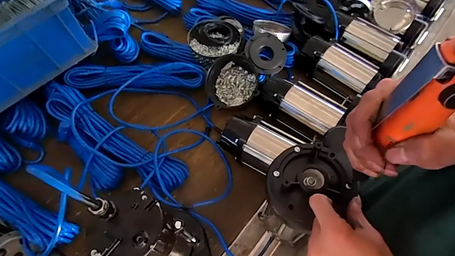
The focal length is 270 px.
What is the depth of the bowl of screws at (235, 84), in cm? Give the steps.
Edge pixels: (231, 54), (231, 108)
Real size: about 13.0 cm
Size in pixels = 108 - 54 = 54 px
Depth = focal length * real size / size in pixels = 270 * 13.0 / 54 = 65.0 cm
